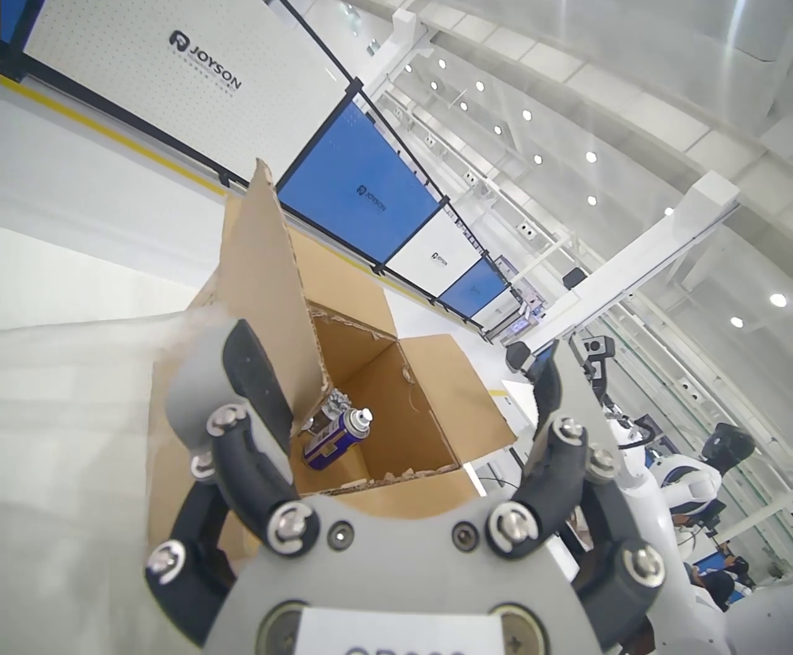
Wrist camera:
Between the blue spray can and the white label located at column 326, row 631, which is nearer the lens?
white label

Width of the blue spray can please. Give it in mm. A rough figure will do.
39

What is the depth value of the box in mm? A rough figure will do.
486

